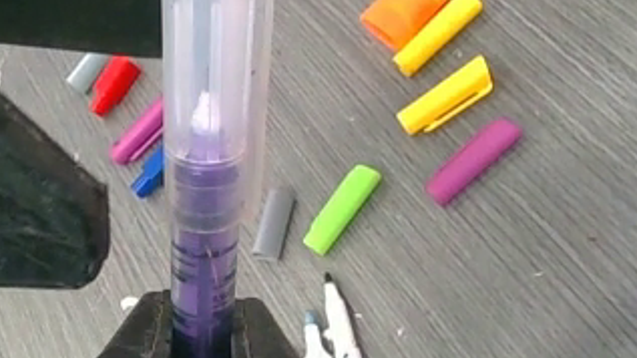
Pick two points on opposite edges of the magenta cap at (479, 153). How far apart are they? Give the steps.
Actual size ~ 4.2 cm
Opposite edges: (431, 196), (513, 123)
Apparent size = sqrt((513 - 431)**2 + (196 - 123)**2) = 110 px
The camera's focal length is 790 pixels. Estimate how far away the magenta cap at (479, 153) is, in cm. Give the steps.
Depth = focal length * actual size / apparent size = 790 * 4.2 / 110 = 30.2 cm
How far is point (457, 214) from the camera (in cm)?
31.3
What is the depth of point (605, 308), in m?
0.275
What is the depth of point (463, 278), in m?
0.304
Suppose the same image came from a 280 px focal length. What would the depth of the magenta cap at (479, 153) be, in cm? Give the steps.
Depth = focal length * actual size / apparent size = 280 * 4.2 / 110 = 10.7 cm
